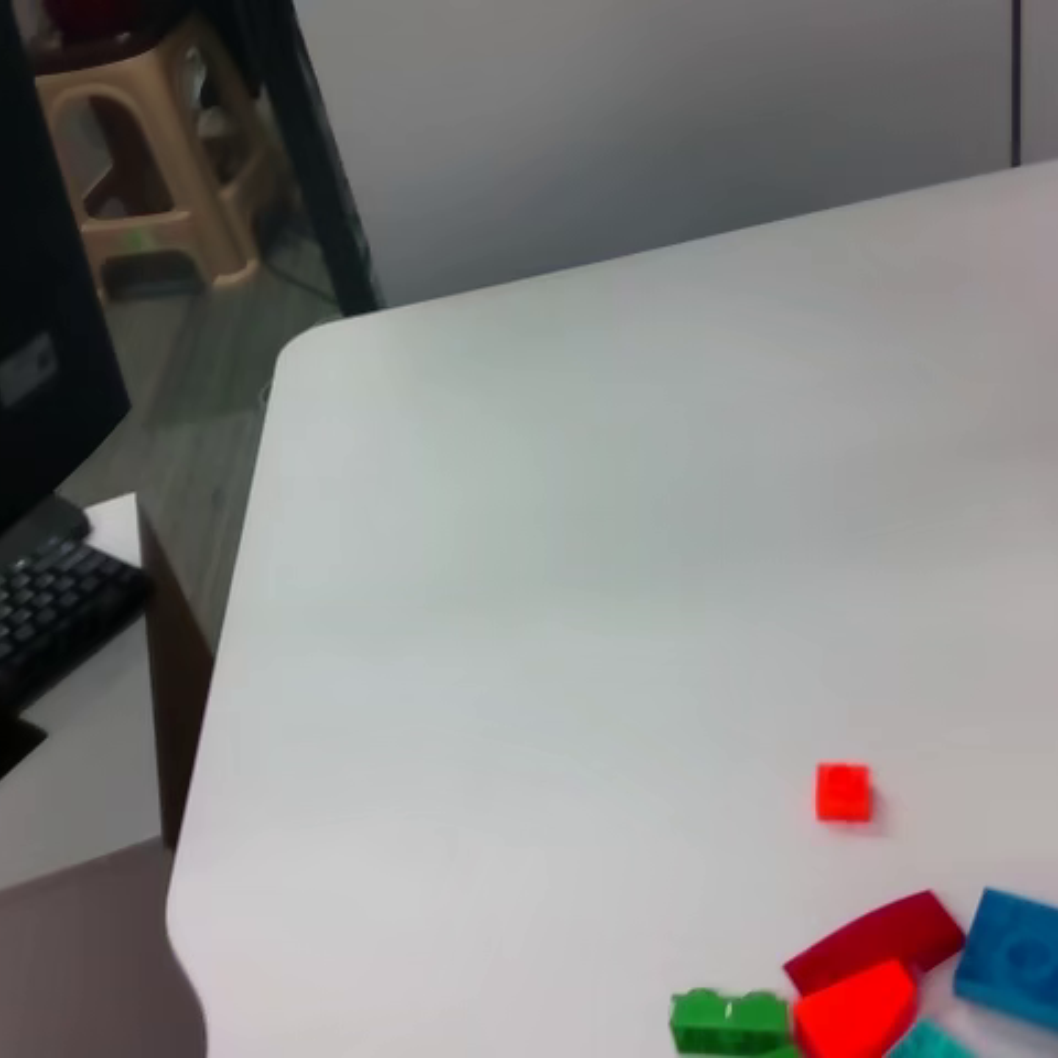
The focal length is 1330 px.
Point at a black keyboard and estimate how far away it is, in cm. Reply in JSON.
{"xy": [34, 622], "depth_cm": 89.9}
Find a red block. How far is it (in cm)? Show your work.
Location: (911, 931)
Edge pixels: (796, 985), (950, 919)
Size in pixels = √((950 - 796)² + (985 - 919)²) = 168 px
True size ≈ 4.6 cm
Distance from the camera = focal length · true size / size in pixels = 1330 · 4.6 / 168 = 36.4 cm
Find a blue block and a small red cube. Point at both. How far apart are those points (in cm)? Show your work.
Blue block: pixel (1028, 964), depth ≈ 35.2 cm
Small red cube: pixel (843, 783), depth ≈ 41.3 cm
Offset across the image ≈ 4.7 cm
Depth offset = 41.3 - 35.2 = 6.1 cm
Total distance = √(offset across the image² + depth offset²) = √(4.7² + 6.1²) = 7.7 cm
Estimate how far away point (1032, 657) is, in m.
0.442
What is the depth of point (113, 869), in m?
0.773
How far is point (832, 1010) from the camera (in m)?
0.355
